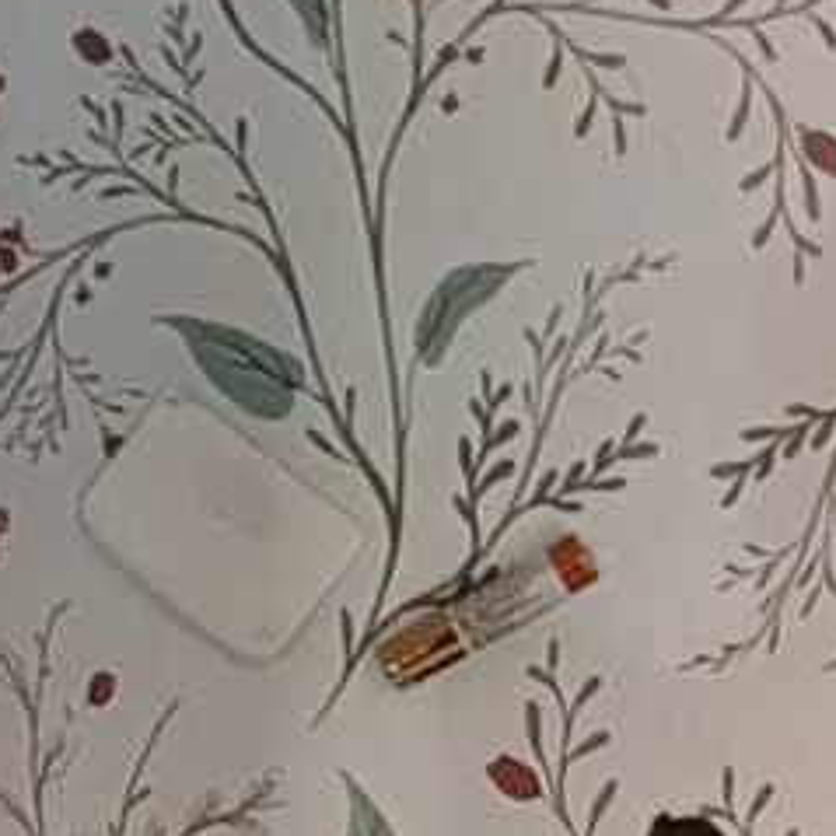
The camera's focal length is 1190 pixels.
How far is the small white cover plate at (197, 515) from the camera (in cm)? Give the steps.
True size ≈ 4.8 cm
Opposite edges: (117, 454), (317, 607)
Size in pixels = √((317 - 117)² + (607 - 454)²) = 252 px
Distance from the camera = focal length · true size / size in pixels = 1190 · 4.8 / 252 = 22.7 cm
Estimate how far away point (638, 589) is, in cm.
21.1
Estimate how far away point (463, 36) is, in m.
0.226
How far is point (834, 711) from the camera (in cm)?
20.1
